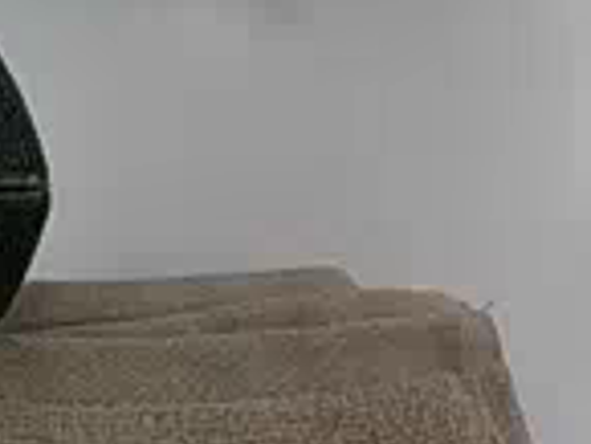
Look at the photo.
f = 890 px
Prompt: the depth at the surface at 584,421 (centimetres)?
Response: 26.7 centimetres

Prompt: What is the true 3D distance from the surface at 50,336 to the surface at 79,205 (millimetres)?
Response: 53 millimetres

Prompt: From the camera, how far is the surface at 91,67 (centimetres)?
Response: 31.1 centimetres

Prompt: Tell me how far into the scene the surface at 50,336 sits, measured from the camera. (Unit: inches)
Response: 8.8 inches

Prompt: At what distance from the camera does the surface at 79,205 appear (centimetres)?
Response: 26.5 centimetres

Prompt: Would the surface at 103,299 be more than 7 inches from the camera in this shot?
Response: yep

